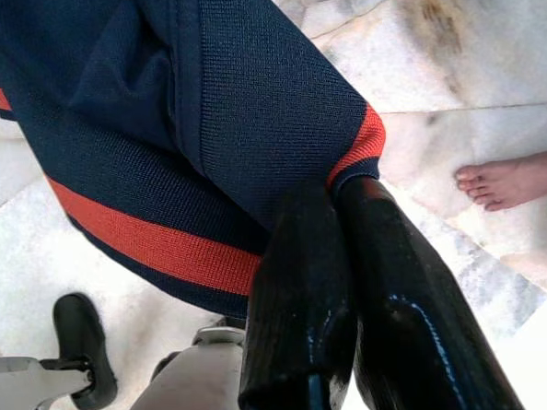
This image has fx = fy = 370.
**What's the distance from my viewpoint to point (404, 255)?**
6.1 centimetres

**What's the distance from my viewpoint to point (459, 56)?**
70.7 centimetres

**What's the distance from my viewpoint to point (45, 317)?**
64.5 centimetres

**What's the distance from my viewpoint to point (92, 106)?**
10.7 centimetres

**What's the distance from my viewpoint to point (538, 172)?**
64.4 centimetres

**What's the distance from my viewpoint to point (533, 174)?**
64.6 centimetres

